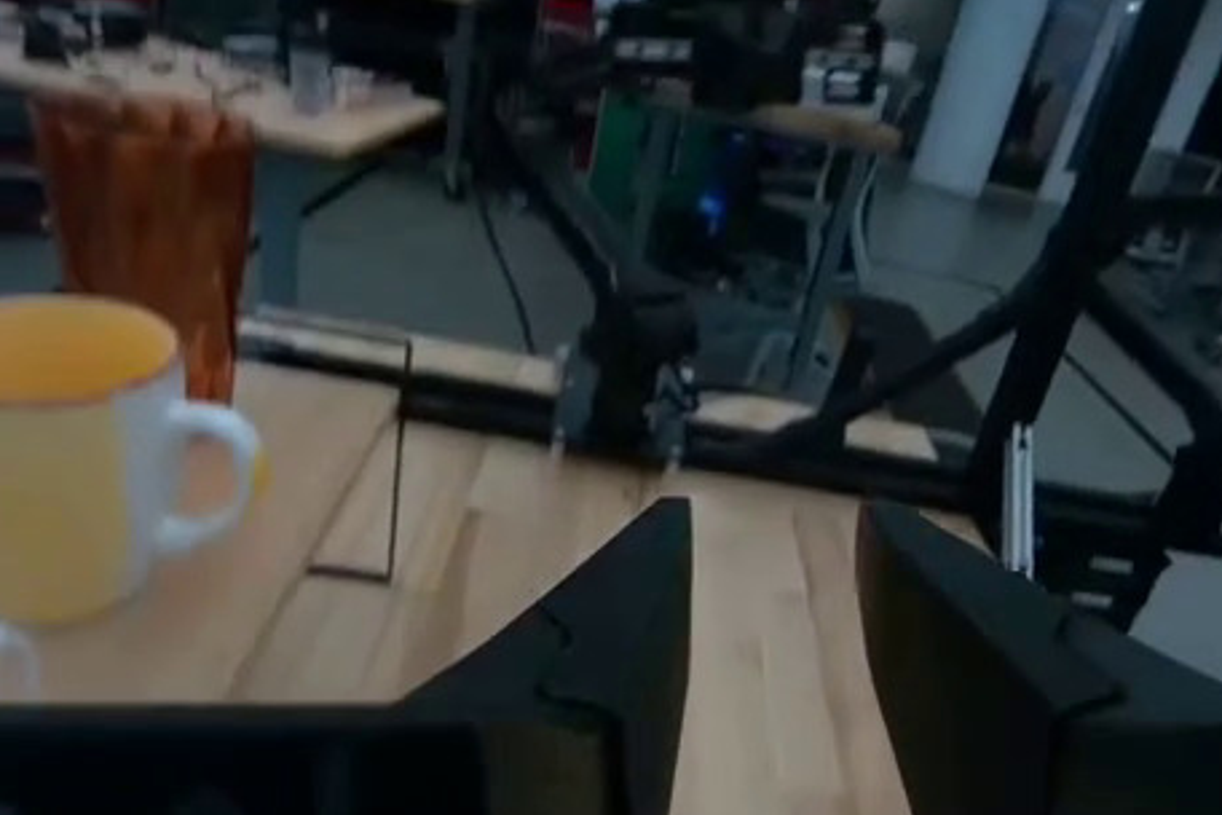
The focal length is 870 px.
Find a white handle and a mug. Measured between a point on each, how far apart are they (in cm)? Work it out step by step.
White handle: at (196, 419), depth ≈ 32.0 cm
Mug: at (41, 416), depth ≈ 27.9 cm
Offset in the image plane ≈ 2.6 cm
Depth offset = 32.0 - 27.9 = 4.1 cm
Straight-line distance = sqrt(offset in the image plane^2 + depth offset^2) = sqrt(2.6^2 + 4.1^2) = 4.9 cm
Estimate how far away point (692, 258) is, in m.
3.01
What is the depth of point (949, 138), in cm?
532.1
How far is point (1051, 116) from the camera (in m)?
5.25
